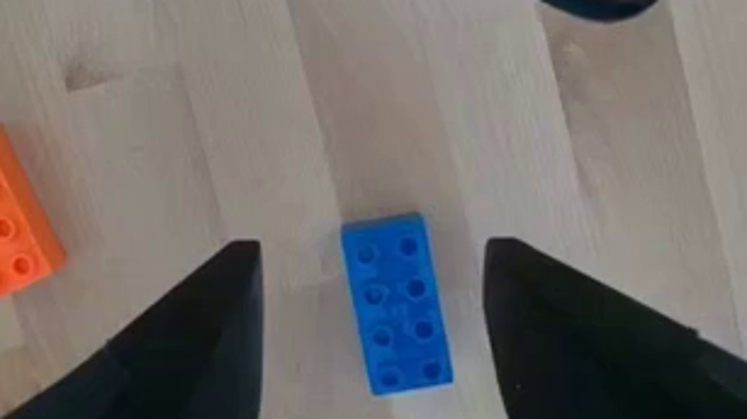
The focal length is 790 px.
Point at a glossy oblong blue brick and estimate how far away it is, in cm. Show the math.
Pixel: (395, 303)
Opposite edges: (381, 219), (413, 392)
Apparent span = √((413 − 381)² + (392 − 219)²) = 176 px
Physical span ≈ 6.7 cm
Depth = focal length × physical span ÷ apparent span = 790 × 6.7 ÷ 176 = 30.1 cm
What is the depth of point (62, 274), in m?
0.327
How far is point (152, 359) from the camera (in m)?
0.070
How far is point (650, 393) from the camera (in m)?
0.066
